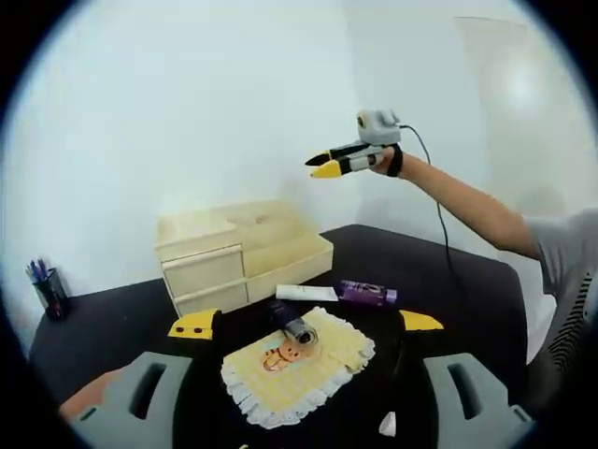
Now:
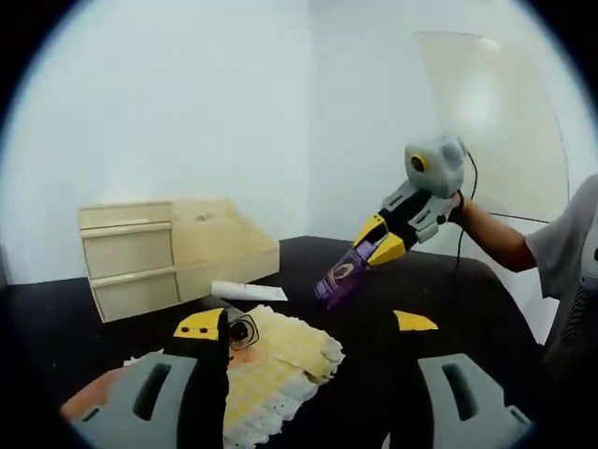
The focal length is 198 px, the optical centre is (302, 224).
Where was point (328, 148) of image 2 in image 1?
hidden
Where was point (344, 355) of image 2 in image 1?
[374, 352]
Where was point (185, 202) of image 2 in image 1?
[243, 206]
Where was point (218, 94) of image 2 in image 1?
[261, 97]
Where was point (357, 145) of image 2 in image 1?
[403, 138]
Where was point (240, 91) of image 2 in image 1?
[283, 90]
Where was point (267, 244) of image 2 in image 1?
[321, 245]
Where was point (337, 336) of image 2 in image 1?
[372, 335]
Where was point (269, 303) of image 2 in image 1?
[323, 304]
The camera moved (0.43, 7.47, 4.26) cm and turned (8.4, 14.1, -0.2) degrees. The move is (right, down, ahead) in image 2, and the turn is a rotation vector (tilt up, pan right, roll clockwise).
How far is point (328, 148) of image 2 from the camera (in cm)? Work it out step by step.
Same point in image 1: hidden, so can't triangulate
Estimated depth ≈ 73.5 cm
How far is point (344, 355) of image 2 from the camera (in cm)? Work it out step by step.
Same point in image 1: (374, 352)
Lens distortion: too large to triangulate
Estimated depth ≈ 16.1 cm
